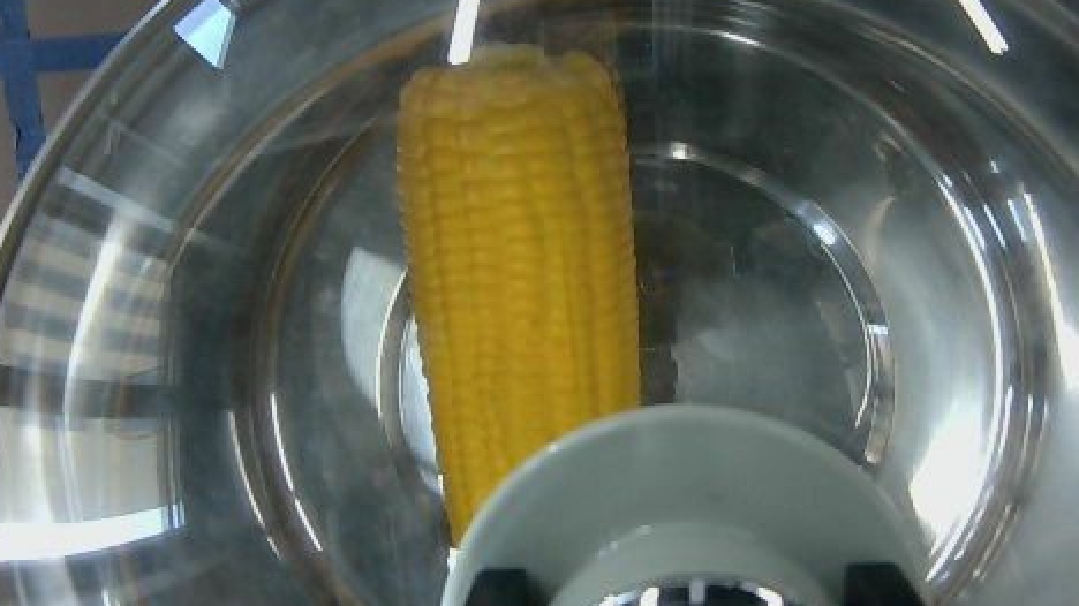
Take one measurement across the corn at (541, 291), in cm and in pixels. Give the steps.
Physical span ≈ 4.9 cm
Edges: (412, 302), (637, 283)
Apparent span = √((637 - 412)² + (302 - 283)²) = 226 px
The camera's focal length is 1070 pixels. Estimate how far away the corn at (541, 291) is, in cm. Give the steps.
Depth = focal length × physical span / apparent span = 1070 × 4.9 / 226 = 23.2 cm
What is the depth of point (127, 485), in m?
0.20
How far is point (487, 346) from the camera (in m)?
0.23
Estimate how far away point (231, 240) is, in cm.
21.0
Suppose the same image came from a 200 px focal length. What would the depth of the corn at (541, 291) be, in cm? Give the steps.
Depth = focal length × physical span / apparent span = 200 × 4.9 / 226 = 4.3 cm
